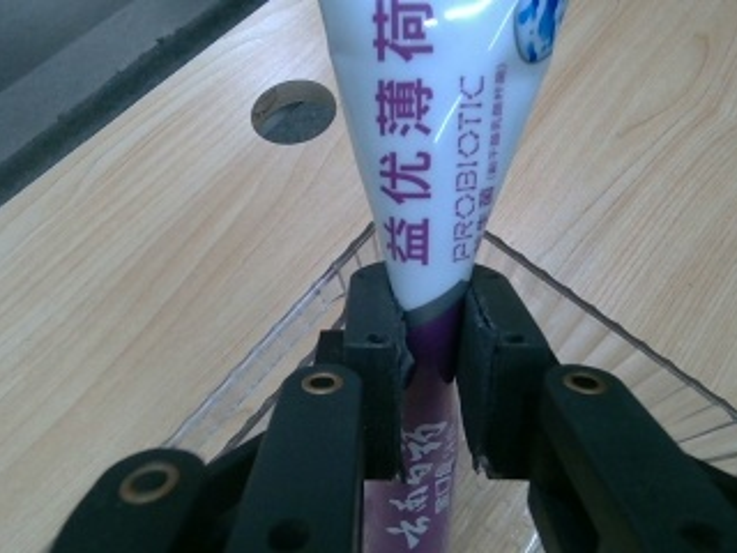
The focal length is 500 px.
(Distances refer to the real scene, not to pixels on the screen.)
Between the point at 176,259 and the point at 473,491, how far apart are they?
0.565 feet

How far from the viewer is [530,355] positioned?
0.075m

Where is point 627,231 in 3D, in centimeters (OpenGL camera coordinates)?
(12.2, 2.1, -23.3)

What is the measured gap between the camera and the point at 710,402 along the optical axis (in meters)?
0.196

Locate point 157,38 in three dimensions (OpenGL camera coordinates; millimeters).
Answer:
(-515, 584, -1213)

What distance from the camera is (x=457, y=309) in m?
0.090

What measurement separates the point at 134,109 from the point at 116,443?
0.632 feet

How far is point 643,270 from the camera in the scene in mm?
223

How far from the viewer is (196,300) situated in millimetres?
235

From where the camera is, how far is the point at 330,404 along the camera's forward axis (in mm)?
67

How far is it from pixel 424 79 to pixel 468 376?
0.050 m

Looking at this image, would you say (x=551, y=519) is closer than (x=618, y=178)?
Yes

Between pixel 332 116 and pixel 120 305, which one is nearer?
pixel 120 305

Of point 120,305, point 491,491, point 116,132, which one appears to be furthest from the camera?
point 116,132

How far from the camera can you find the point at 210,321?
0.230 m

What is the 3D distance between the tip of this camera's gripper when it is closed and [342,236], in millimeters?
137

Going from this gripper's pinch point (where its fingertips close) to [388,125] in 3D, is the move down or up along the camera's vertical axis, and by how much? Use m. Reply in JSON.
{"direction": "up", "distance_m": 0.027}

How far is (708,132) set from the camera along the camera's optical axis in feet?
0.839

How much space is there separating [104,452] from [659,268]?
0.254 m

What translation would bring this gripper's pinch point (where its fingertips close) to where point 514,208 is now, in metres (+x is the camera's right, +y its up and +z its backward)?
(0.060, 0.040, -0.131)

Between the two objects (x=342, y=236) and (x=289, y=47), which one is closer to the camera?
(x=342, y=236)

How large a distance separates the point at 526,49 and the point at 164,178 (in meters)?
0.246

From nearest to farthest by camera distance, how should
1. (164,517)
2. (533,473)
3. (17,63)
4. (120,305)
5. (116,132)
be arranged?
(164,517) → (533,473) → (120,305) → (116,132) → (17,63)

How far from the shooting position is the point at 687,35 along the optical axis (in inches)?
11.32

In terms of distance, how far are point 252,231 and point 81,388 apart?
0.341 feet

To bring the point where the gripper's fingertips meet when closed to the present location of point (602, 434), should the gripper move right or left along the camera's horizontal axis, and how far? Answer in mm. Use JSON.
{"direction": "right", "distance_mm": 17}

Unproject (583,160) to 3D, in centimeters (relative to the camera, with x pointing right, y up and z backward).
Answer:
(11.0, 5.9, -25.3)
